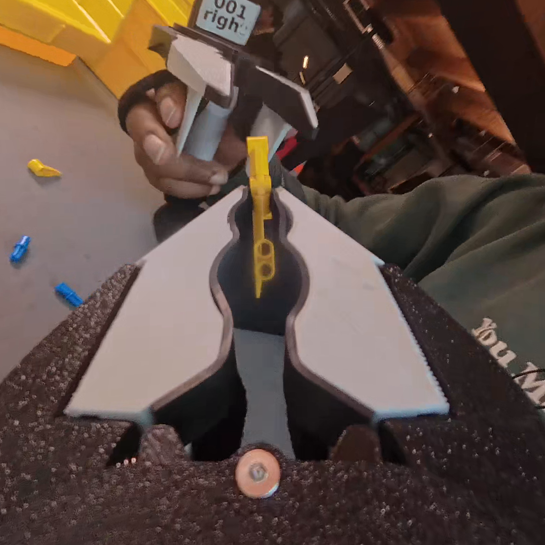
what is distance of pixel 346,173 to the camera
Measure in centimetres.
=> ~388.5cm.
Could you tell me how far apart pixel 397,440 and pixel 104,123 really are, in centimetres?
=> ~38.3cm.
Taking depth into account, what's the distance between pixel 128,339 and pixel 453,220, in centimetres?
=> ~35.8cm.
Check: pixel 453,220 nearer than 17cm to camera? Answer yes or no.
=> No.
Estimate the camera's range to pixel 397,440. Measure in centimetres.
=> ~6.4cm.
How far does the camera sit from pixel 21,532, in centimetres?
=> ~5.0cm.
